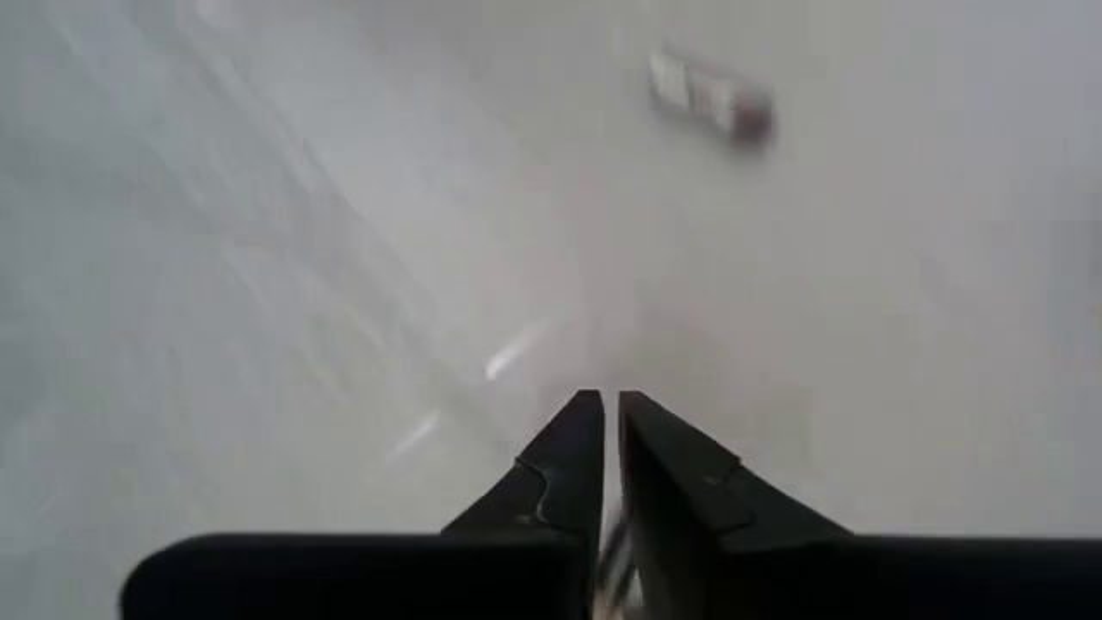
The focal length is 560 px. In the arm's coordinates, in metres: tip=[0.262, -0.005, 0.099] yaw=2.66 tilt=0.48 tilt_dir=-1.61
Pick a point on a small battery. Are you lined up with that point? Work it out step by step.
Small battery: pixel (698, 88)
Going straight down, the gripper lands at: (646, 381)
Offset right in the picture ≈ 0.021 m
Offset up in the picture ≈ 0.113 m
Picture right, in the arm's axes = (cos(yaw), sin(yaw)) = (cos(2.66), sin(2.66)) = (-0.886, 0.463)
Picture up, in the arm's axes = (-sin(yaw), cos(yaw)) = (-0.463, -0.886)
Move = offset right × picture right + offset up × picture up = 0.021 × (-0.886, 0.463) + 0.113 × (-0.463, -0.886) = (-0.071, -0.090) m
New position = tip + move = (0.262, -0.005) + (-0.071, -0.090) = (0.191, -0.095) m
Length of the move = √((-0.071)² + (-0.090)²) = 0.115 m
Lined up (within 0.02 m)? 0.115 ≥ 0.02, so no
